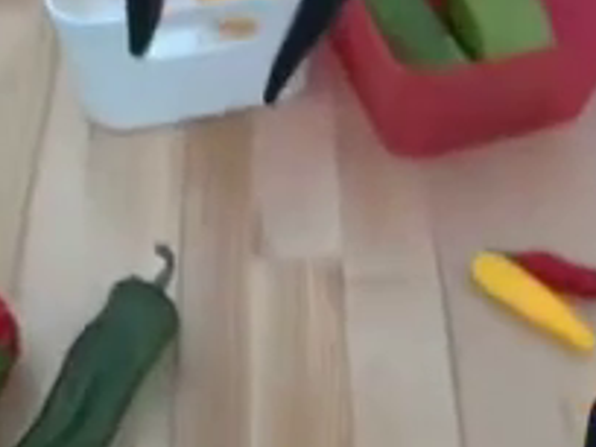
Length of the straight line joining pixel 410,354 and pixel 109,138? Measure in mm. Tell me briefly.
Pixel 109,138 lies at a distance from pixel 410,354 of about 199 millimeters.
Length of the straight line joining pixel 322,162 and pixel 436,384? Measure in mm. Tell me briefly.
Pixel 436,384 lies at a distance from pixel 322,162 of about 138 millimeters.
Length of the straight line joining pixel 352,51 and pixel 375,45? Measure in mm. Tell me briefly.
Pixel 375,45 lies at a distance from pixel 352,51 of about 46 millimeters.
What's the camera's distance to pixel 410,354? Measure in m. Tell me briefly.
Pixel 410,354 is at a depth of 0.428 meters.
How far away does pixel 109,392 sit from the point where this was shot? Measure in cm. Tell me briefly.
In camera coordinates, pixel 109,392 has a depth of 38.1 centimeters.
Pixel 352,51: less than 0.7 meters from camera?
Yes
